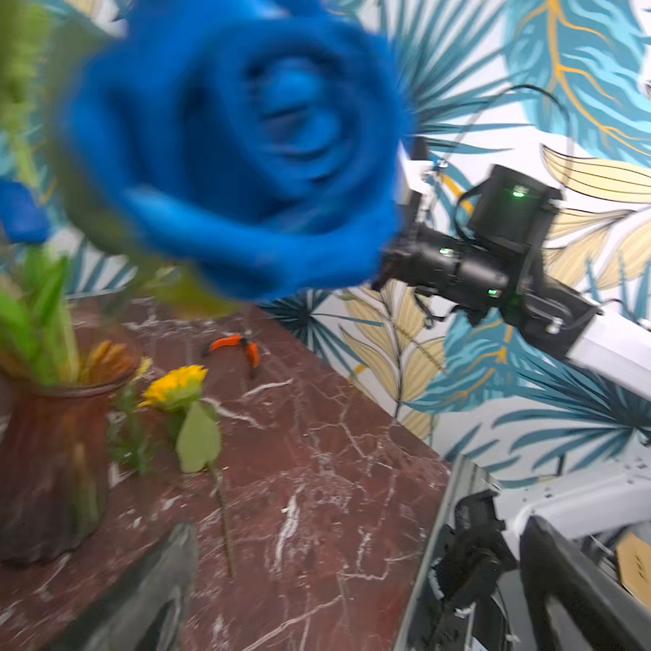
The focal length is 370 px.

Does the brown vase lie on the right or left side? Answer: Left.
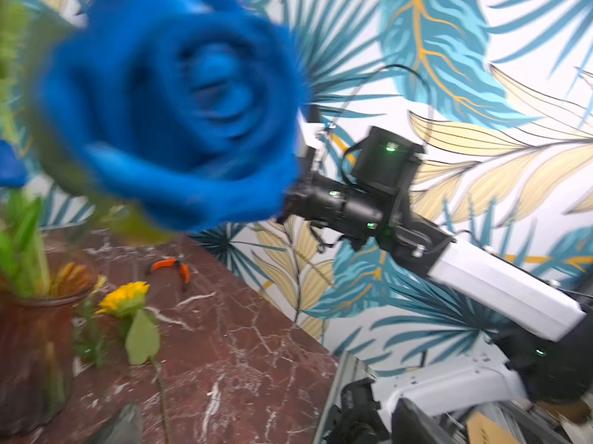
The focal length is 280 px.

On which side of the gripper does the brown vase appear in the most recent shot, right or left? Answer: Left.
